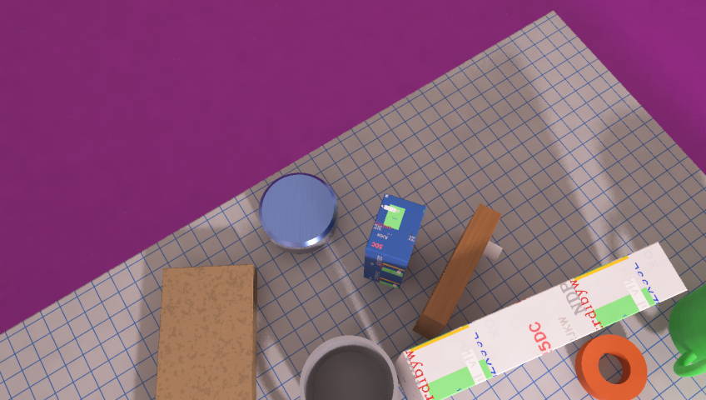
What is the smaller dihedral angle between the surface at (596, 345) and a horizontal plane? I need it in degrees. 1
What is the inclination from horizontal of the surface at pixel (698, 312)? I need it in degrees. 86
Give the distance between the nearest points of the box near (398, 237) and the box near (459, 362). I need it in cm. 6.9
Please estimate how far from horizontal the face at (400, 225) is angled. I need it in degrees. 0
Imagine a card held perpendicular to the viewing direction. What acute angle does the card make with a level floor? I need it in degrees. 20
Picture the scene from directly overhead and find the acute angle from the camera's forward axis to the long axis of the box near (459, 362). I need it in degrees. 68
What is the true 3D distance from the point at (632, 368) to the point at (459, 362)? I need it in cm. 22.3
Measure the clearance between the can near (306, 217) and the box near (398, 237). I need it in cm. 4.6
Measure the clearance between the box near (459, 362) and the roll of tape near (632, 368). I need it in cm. 0.9
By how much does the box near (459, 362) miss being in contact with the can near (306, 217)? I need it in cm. 14.5
